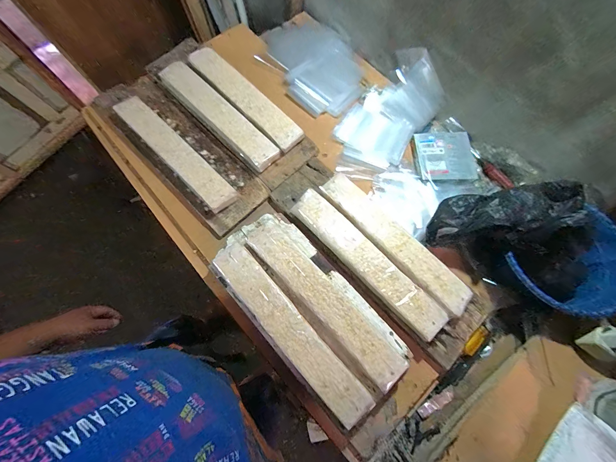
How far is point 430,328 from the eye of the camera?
505 millimetres

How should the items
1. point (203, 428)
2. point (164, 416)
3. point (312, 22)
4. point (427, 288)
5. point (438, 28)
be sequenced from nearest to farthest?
1. point (164, 416)
2. point (203, 428)
3. point (427, 288)
4. point (438, 28)
5. point (312, 22)

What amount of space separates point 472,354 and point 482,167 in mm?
443

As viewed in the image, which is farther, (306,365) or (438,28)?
(438,28)

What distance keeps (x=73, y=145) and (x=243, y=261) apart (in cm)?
171.9

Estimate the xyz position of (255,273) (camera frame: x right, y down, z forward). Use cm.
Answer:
(-9.8, 8.0, 51.7)

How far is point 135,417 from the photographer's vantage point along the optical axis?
0.839 feet

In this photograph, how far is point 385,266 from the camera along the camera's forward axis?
21.16 inches

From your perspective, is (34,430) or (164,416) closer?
(34,430)

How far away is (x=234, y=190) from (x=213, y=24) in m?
1.274

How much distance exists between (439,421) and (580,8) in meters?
0.746

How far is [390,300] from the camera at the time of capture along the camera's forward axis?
51.8cm

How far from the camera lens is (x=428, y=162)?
0.676 meters

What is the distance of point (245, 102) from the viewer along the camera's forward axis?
2.215ft

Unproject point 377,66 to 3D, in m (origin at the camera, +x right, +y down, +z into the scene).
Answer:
(0.209, -0.496, 0.830)

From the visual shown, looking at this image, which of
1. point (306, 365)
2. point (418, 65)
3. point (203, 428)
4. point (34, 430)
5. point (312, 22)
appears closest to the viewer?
point (34, 430)

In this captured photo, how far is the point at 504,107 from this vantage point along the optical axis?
1.990 ft

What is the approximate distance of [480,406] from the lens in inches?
19.76

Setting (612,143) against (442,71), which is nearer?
(612,143)

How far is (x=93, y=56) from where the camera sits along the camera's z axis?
1210mm

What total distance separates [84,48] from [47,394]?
1.508m

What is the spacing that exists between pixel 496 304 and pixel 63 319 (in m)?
0.866

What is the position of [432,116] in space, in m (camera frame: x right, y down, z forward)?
(0.329, -0.304, 0.727)
